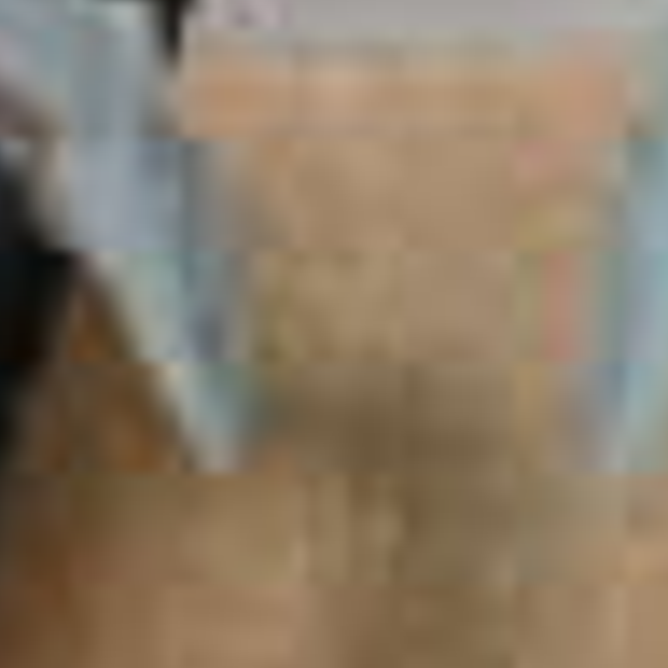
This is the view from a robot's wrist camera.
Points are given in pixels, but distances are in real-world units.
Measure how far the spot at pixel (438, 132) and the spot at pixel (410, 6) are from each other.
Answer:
1.8 in
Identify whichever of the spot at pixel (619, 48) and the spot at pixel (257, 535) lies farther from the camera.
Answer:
the spot at pixel (619, 48)
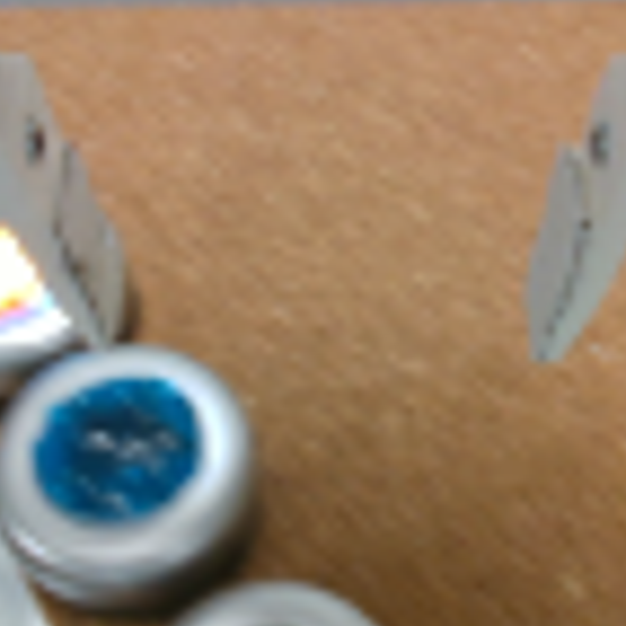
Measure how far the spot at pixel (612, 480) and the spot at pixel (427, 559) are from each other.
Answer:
2.4 in
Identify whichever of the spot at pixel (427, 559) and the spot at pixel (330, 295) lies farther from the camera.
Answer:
the spot at pixel (330, 295)
